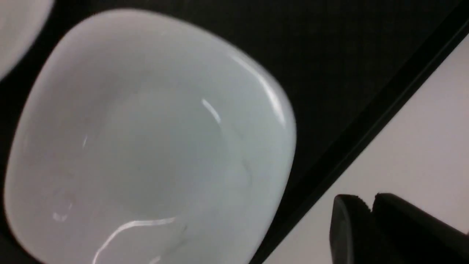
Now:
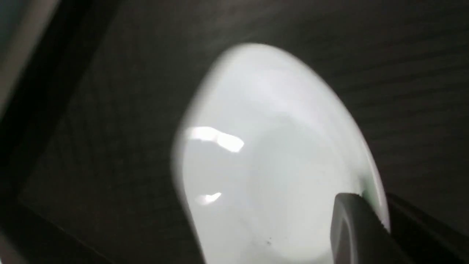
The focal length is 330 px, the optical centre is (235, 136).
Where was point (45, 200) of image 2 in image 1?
out of view
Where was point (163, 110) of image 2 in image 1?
out of view
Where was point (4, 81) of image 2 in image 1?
out of view
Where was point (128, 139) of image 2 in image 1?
out of view
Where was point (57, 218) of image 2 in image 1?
out of view
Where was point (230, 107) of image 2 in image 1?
out of view
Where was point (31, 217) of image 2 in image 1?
out of view
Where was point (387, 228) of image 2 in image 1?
on the gripper
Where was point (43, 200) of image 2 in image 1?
out of view
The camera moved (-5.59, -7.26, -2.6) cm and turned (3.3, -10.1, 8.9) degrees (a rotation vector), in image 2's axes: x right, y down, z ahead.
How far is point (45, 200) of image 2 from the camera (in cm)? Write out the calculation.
Same point in image 1: out of view, so can't triangulate
Depth ≈ 22.5 cm
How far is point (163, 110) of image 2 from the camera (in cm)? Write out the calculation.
Same point in image 1: out of view, so can't triangulate
Depth ≈ 21.1 cm
